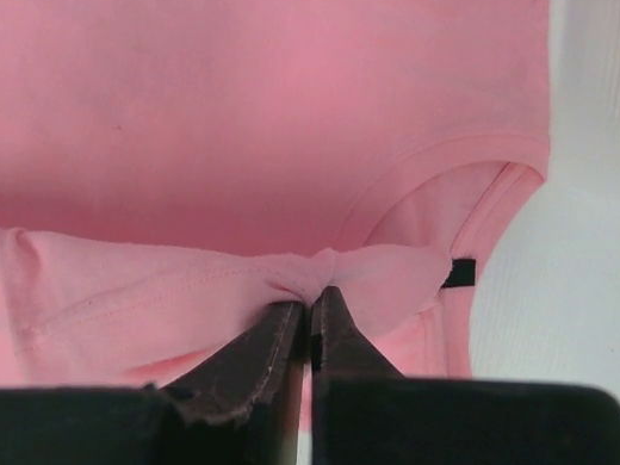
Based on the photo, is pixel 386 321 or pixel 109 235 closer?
pixel 386 321

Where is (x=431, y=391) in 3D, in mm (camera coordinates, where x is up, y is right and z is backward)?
(-11, 8, -33)

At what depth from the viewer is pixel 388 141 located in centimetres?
27.7

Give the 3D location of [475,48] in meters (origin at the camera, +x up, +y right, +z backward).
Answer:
(0.100, 0.090, -0.275)

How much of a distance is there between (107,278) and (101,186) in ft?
0.302

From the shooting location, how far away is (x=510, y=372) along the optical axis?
0.994ft

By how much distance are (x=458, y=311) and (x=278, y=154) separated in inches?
5.38

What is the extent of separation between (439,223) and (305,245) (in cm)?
7.6

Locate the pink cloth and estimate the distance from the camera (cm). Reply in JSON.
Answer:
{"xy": [180, 134], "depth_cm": 26.5}

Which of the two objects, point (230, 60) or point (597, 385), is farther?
point (597, 385)

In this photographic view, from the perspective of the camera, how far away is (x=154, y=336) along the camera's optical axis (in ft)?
0.592

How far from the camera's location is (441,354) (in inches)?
11.66

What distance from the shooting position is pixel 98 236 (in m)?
0.267

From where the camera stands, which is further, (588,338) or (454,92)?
(588,338)

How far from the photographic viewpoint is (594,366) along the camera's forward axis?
1.012 ft

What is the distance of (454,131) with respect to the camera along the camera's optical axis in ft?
0.918

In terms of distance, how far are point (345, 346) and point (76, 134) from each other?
0.714 feet

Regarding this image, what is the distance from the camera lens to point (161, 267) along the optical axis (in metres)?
0.178
